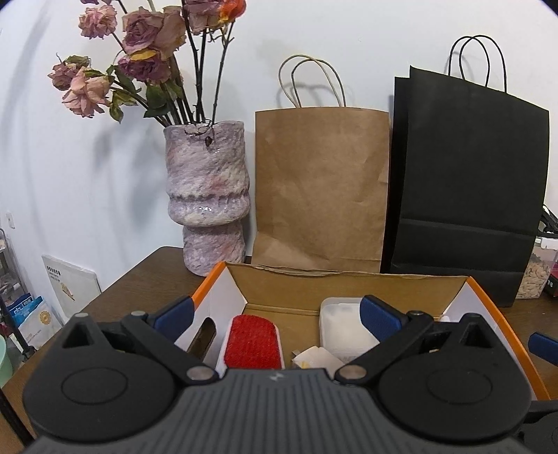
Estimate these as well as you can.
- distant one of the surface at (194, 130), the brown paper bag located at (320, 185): The brown paper bag located at (320, 185)
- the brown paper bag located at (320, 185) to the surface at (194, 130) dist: 19.4 cm
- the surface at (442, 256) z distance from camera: 31.4 cm
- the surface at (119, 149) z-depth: 50.6 cm
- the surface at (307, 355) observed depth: 21.9 cm
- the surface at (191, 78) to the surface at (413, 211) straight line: 44.5 cm
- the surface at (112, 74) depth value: 30.7 cm
